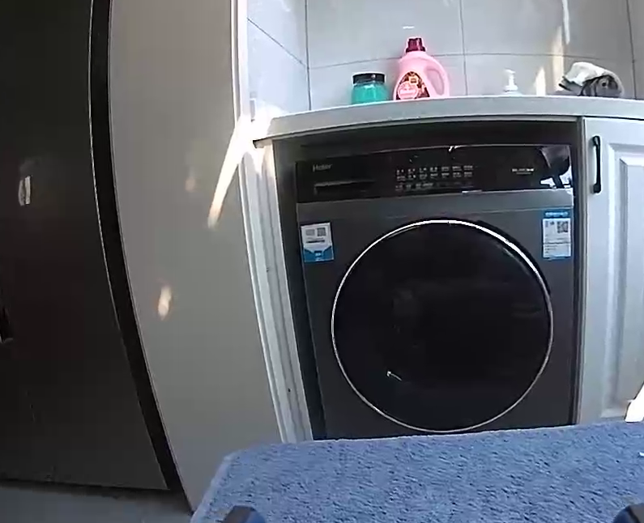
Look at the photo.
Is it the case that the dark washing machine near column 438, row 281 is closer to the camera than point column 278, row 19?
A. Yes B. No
A
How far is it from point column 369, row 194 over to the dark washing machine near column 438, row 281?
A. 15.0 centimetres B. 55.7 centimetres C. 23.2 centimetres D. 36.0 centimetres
C
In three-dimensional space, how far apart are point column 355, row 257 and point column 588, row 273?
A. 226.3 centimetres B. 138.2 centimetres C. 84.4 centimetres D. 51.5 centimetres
D
